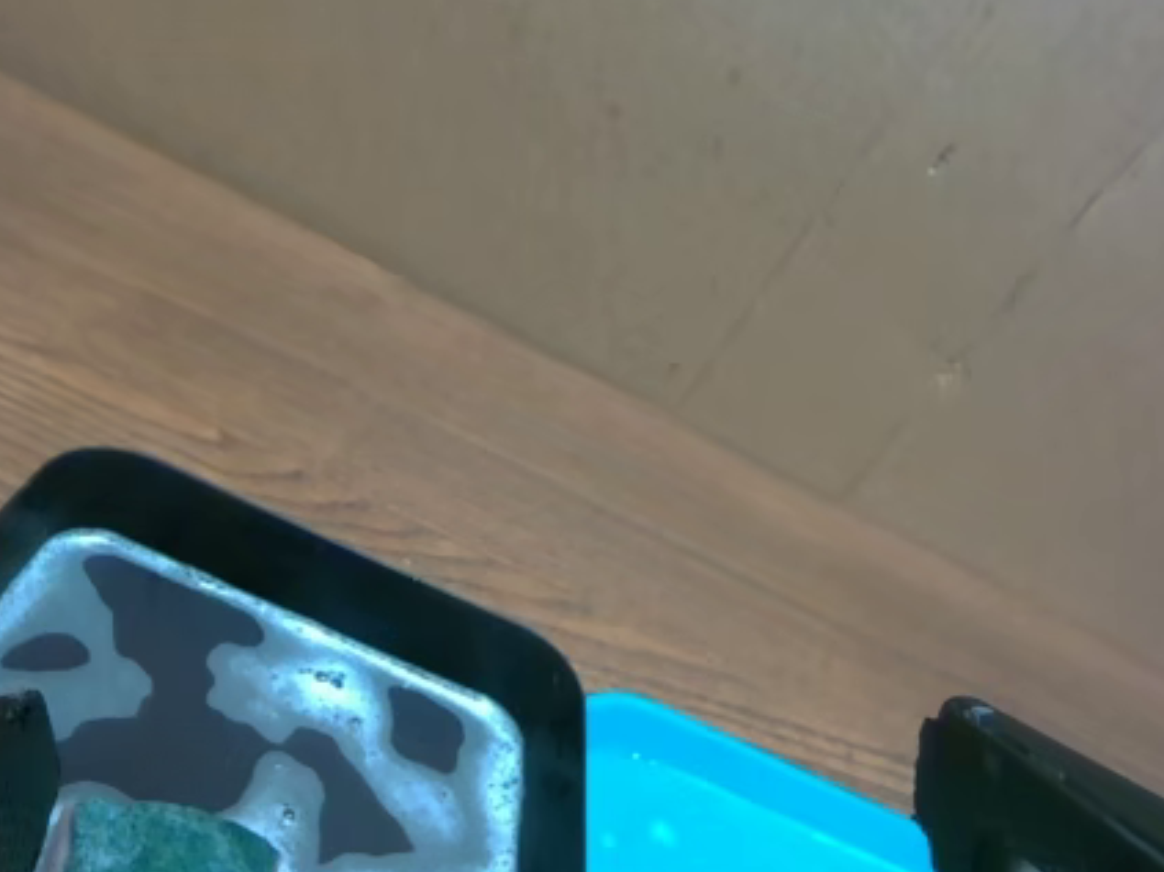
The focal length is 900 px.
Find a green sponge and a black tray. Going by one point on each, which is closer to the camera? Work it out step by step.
Green sponge: at (158, 854), depth ≈ 20.2 cm
Black tray: at (295, 570), depth ≈ 30.1 cm
Depths: 20.2 < 30.1
Closer: green sponge
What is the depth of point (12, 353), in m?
0.364
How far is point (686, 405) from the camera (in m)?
0.650
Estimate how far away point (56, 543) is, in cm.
28.3
